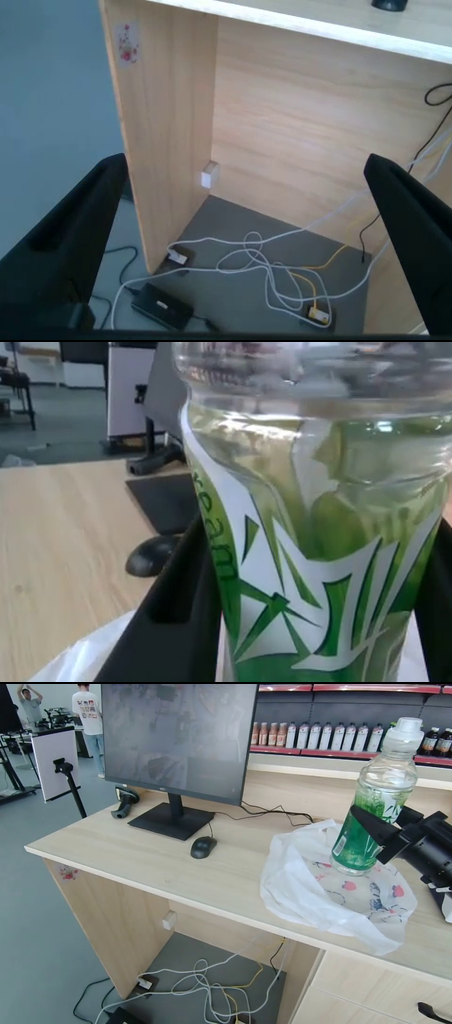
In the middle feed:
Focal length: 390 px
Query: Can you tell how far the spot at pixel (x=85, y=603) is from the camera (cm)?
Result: That's 45.1 centimetres.
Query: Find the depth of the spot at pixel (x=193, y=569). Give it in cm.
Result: Somewhere near 9.5 centimetres.
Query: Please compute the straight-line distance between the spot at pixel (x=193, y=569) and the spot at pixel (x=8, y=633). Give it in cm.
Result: 37.8 centimetres or so.
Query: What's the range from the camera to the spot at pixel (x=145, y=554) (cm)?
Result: Roughly 50.3 centimetres from the viewpoint.
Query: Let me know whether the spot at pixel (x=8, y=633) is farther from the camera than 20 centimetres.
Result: yep
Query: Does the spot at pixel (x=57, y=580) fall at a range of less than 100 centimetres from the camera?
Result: yep
